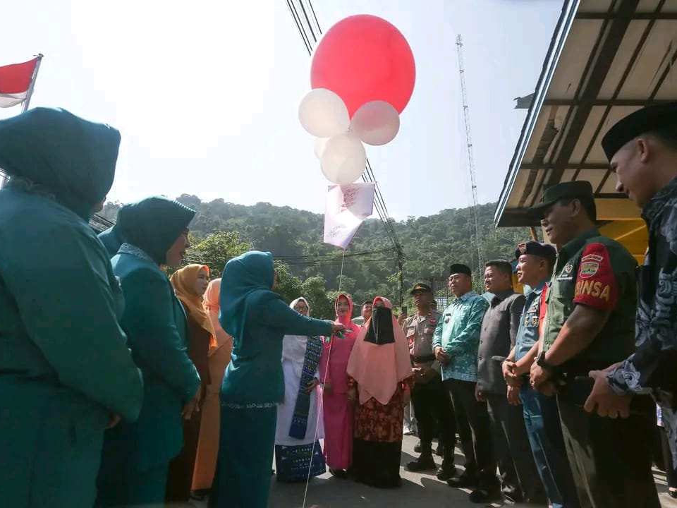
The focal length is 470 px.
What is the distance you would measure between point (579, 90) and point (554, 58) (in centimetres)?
63

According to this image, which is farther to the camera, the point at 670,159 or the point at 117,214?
the point at 117,214

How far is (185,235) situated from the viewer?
246 cm

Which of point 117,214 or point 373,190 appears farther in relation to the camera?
point 373,190

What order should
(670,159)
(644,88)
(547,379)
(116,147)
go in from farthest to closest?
(644,88), (547,379), (116,147), (670,159)

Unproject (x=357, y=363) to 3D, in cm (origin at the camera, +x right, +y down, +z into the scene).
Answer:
(18, 104, 452)

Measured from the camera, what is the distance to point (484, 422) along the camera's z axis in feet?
12.8

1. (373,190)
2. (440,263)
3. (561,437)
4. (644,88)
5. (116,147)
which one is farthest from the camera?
(440,263)

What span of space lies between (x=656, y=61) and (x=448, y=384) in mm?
4168

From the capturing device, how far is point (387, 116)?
3798mm

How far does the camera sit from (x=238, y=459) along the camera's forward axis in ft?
8.83

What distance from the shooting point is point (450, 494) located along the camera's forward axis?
3843 mm

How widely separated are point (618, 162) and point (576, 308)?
0.63m

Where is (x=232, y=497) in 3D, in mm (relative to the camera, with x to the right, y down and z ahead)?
(-589, 1355, 2649)

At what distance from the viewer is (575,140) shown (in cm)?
589

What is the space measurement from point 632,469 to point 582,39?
4482 mm

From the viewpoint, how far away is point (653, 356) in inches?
47.3

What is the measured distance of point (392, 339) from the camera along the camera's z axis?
444cm

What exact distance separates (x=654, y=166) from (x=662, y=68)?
192 inches

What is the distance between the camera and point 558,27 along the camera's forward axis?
4.74m

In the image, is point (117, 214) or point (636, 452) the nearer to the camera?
point (636, 452)

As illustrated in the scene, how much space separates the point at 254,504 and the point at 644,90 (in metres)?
5.85

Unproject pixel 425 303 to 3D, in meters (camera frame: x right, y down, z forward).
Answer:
(0.98, 0.55, 5.31)
